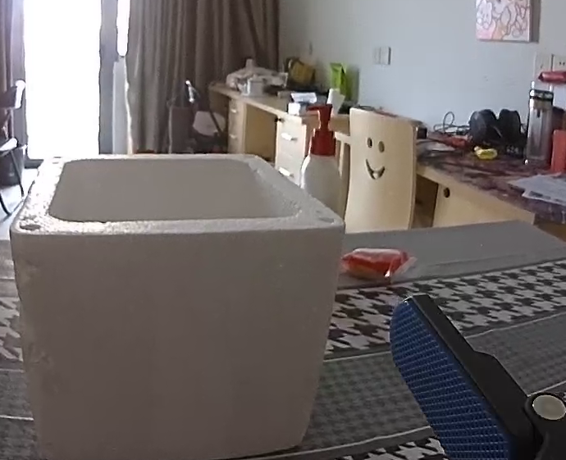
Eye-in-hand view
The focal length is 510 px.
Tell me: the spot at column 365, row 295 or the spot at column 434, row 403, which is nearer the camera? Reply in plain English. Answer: The nearer one is the spot at column 434, row 403.
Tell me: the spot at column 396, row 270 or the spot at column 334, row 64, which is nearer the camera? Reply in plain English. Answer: The nearer one is the spot at column 396, row 270.
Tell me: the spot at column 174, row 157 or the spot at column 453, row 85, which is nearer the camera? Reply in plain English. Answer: The nearer one is the spot at column 174, row 157.
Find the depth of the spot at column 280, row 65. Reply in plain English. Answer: Close to 3888 millimeters.
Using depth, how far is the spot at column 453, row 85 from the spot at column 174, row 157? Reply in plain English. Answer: About 1845 millimeters, straight-line.
